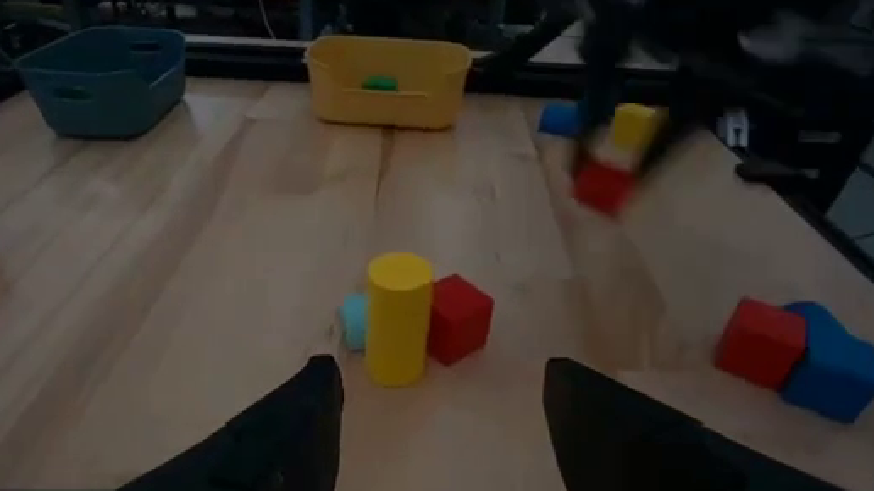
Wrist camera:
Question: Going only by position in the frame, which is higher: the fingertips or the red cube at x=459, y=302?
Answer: the red cube at x=459, y=302

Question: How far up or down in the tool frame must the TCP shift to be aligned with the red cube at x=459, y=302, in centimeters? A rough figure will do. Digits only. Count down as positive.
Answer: 4

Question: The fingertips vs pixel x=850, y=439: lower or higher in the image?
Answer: higher

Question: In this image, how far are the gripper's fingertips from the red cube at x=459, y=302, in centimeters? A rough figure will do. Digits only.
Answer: 16

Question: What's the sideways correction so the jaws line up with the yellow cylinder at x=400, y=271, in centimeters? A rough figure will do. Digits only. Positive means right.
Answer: -1

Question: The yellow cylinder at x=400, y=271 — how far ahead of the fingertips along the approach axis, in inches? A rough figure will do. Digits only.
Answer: 5

